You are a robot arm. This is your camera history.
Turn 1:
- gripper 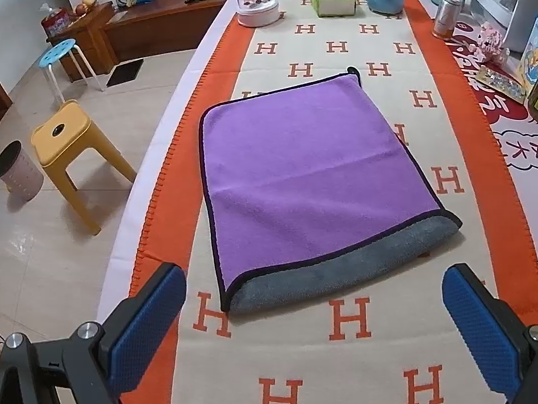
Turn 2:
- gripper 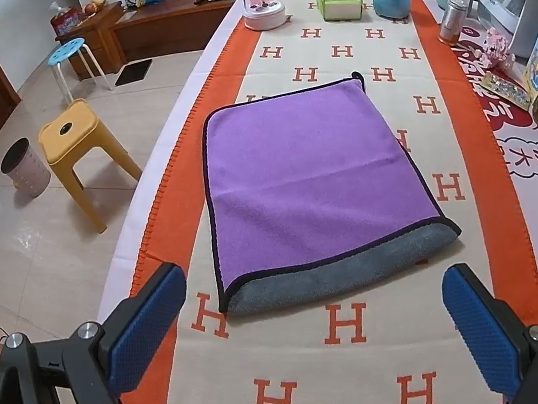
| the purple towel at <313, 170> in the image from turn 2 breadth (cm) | 29.4 |
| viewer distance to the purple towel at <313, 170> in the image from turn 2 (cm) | 42.4 |
